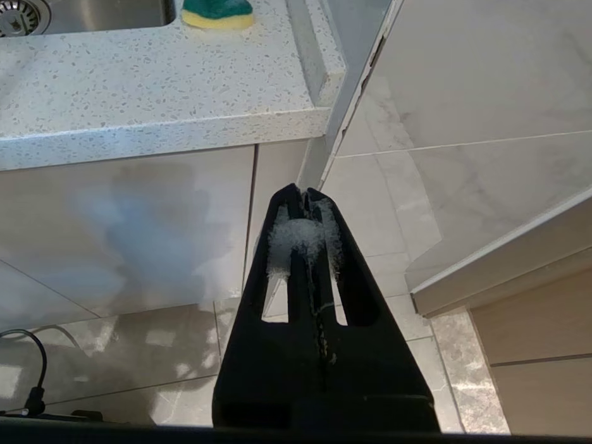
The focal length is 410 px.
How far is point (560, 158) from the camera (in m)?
0.408
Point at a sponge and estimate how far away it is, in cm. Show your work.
Position in the image: (218, 9)
Endpoints: (182, 9), (252, 9)
Apparent size = 252 - 182 = 70 px
True size ≈ 5.4 cm
Depth = focal length × true size / apparent size = 410 × 5.4 / 70 = 31.6 cm
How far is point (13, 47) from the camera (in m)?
0.310
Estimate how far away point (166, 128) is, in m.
0.293
